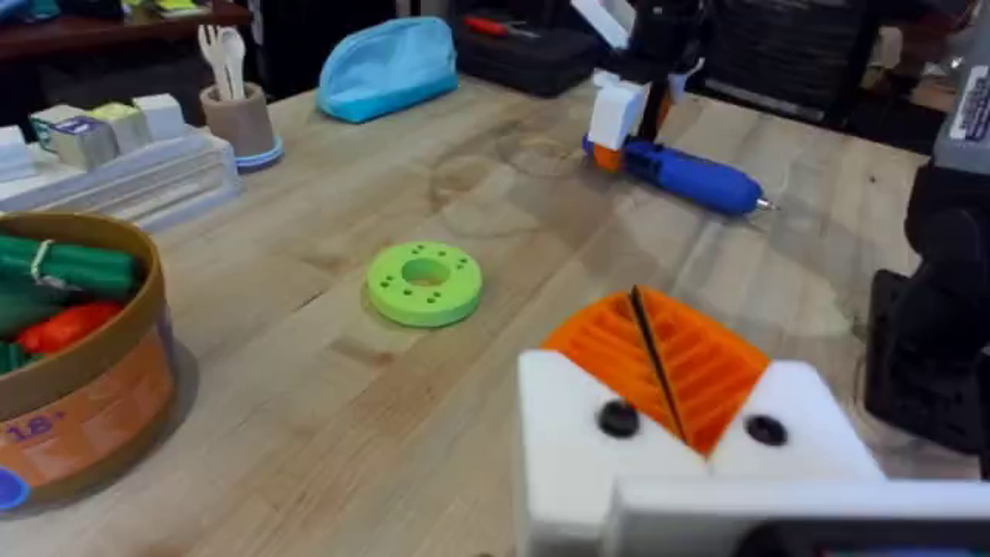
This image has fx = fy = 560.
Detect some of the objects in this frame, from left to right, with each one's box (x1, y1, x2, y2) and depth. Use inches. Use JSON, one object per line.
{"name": "green rolled bag", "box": [0, 235, 139, 302], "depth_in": 11.9}
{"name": "small box", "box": [29, 104, 85, 153], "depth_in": 17.3}
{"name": "small box", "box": [51, 116, 119, 170], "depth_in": 17.1}
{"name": "small box", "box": [88, 102, 150, 155], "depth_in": 18.4}
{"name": "small box", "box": [133, 94, 187, 141], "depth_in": 19.3}
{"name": "white plastic fork", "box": [198, 25, 234, 101], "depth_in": 21.7}
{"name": "brown cup", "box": [200, 82, 275, 158], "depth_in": 21.6}
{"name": "light blue pouch", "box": [317, 17, 458, 124], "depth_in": 27.9}
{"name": "green ring", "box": [365, 241, 483, 328], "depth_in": 17.7}
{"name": "black case", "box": [452, 15, 600, 97], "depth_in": 31.1}
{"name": "red screwdriver", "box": [464, 15, 540, 39], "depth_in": 32.8}

